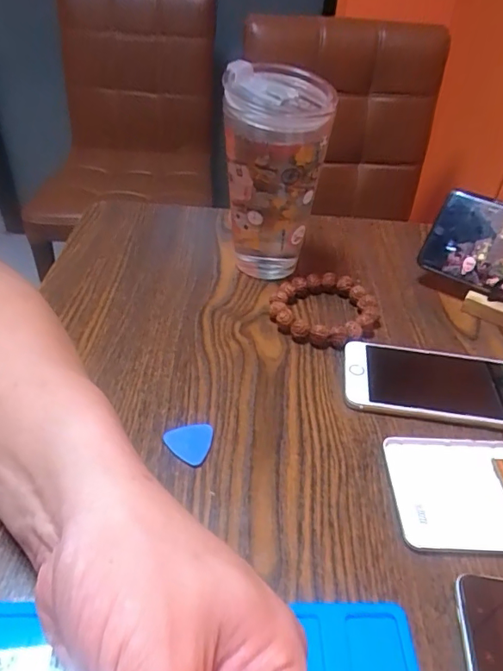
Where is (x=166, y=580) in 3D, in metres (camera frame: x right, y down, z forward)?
(-0.027, 0.077, 0.159)

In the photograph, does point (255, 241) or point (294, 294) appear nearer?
point (294, 294)

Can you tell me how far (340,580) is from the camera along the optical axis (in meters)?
0.254

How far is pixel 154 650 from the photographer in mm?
143

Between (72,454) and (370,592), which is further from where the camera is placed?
(370,592)

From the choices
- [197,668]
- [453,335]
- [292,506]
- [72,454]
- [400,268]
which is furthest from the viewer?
[400,268]

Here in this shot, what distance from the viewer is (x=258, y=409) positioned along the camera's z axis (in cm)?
33.6

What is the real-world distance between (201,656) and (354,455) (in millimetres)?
182

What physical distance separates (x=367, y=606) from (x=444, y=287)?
299 mm

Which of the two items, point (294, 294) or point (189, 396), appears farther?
point (294, 294)

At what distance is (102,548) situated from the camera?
0.162 meters

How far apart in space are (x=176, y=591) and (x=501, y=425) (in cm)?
25.6

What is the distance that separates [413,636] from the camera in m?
0.237

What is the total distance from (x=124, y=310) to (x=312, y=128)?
19.9 cm

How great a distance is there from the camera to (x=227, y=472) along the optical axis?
0.975 feet

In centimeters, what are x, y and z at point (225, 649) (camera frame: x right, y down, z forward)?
(-0.8, 9.9, 15.9)

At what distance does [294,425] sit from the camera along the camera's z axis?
1.079ft

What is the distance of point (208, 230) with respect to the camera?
0.512 m

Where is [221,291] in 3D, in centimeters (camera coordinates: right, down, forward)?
(-2.6, -3.9, 43.7)

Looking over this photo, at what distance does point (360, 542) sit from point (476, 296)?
0.252 m

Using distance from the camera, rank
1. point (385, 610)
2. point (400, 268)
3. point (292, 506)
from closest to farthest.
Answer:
point (385, 610) < point (292, 506) < point (400, 268)

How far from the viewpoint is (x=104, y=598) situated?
15.3 centimetres

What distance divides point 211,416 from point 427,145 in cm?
103.1
